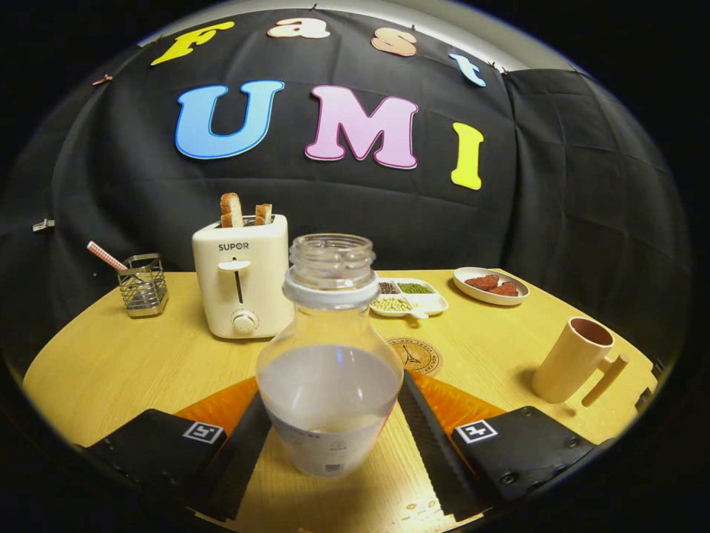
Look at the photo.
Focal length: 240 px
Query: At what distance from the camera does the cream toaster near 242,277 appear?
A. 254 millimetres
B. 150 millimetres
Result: A
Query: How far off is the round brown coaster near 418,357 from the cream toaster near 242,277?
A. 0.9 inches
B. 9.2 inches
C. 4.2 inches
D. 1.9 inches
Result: B
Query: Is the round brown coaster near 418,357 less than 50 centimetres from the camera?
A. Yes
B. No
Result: A
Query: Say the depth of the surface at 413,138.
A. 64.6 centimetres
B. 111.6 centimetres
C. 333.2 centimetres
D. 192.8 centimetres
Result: A
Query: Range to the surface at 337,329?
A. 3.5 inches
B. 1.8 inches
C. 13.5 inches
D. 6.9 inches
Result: A
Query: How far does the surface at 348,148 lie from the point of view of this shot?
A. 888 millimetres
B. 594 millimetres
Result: B
